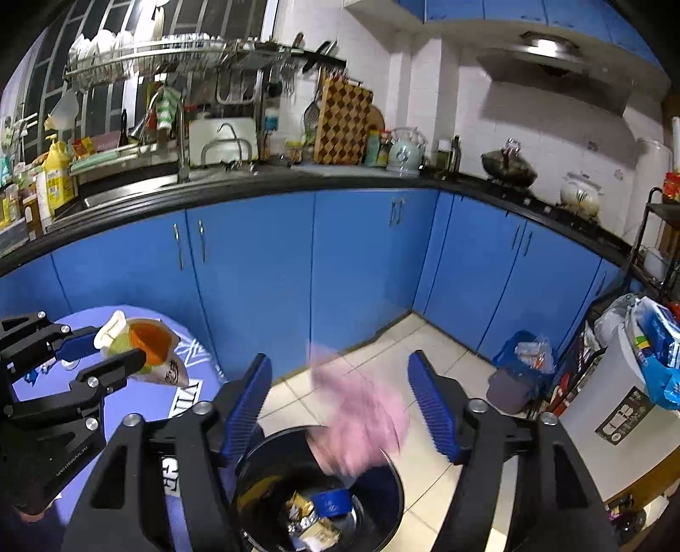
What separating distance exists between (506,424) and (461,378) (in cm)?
118.8

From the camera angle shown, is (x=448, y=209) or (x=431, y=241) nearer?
(x=448, y=209)

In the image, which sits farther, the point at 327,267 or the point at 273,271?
the point at 327,267

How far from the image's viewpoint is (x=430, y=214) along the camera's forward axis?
1162 millimetres

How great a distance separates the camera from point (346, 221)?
83.6 centimetres

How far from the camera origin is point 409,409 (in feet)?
3.052

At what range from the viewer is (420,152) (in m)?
1.275

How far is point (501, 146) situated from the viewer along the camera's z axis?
3.906 ft

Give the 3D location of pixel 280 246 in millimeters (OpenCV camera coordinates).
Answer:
(-170, -115, 726)

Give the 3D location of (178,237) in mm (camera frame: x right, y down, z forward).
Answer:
(-376, -116, 515)

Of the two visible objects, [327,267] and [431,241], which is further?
[431,241]

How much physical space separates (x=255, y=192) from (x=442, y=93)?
138.1 centimetres

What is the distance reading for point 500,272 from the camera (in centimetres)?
99.4

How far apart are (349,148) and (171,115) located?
0.848m

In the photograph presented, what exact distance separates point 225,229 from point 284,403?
0.677 meters

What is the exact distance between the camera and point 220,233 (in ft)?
1.935

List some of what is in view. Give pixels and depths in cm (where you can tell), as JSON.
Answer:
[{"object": "black countertop", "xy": [298, 180], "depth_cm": 66.6}, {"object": "range hood", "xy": [552, 80]}, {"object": "wire dish rack", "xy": [170, 51]}]

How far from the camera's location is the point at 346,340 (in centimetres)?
114.6
